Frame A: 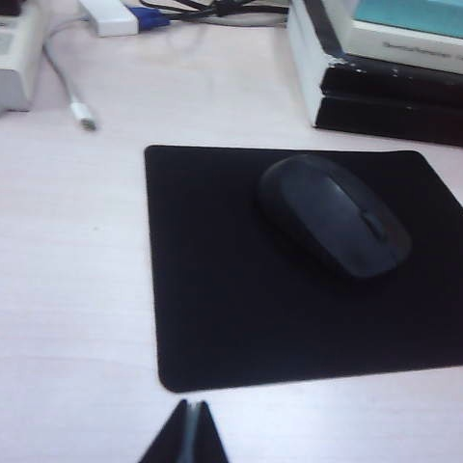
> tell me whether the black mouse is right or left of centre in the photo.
right
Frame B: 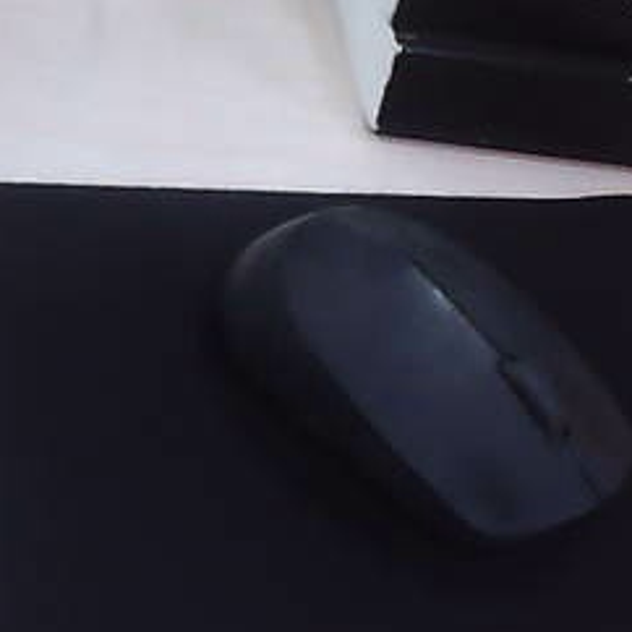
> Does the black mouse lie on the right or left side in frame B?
right
